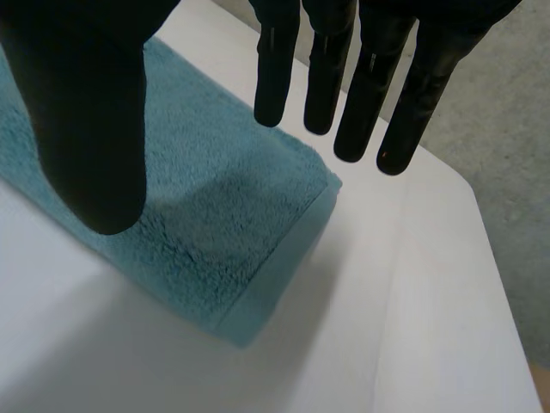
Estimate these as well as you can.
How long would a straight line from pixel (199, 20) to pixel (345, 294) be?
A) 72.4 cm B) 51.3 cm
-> B
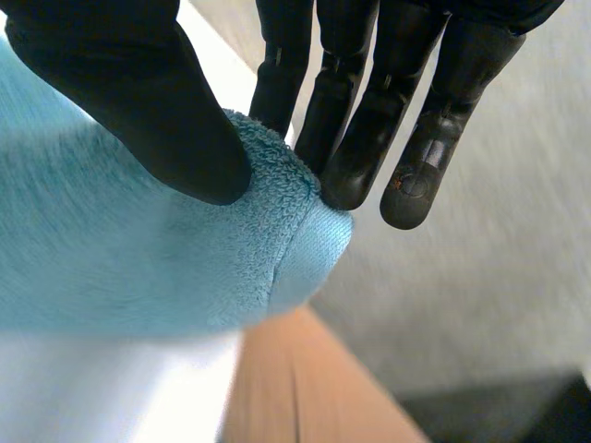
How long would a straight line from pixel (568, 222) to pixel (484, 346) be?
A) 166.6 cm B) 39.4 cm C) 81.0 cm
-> B
